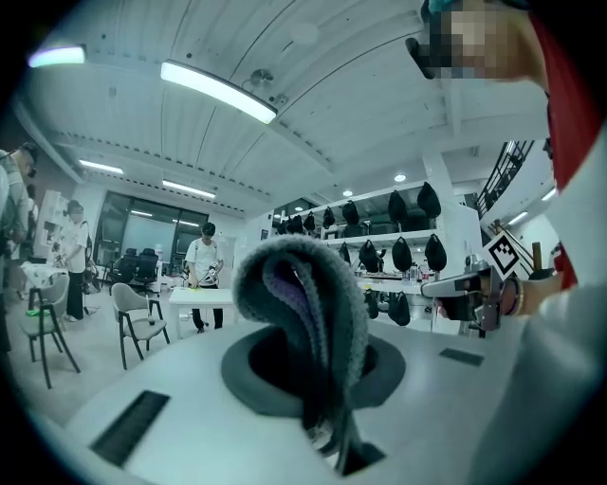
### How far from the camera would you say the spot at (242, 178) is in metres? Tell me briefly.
The spot at (242, 178) sits about 2.86 m away.

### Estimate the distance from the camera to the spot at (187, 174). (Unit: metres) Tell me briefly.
About 2.28 m from the camera.

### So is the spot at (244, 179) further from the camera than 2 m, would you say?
Yep

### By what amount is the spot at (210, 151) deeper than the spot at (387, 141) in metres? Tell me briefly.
Around 0.26 m, I think.

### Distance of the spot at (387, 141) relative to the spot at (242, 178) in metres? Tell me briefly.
It comes to 2.87 m.

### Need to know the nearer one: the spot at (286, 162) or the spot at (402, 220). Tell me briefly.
It looks like the spot at (402, 220) is nearer.

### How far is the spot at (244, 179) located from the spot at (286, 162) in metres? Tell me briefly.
1.18 m

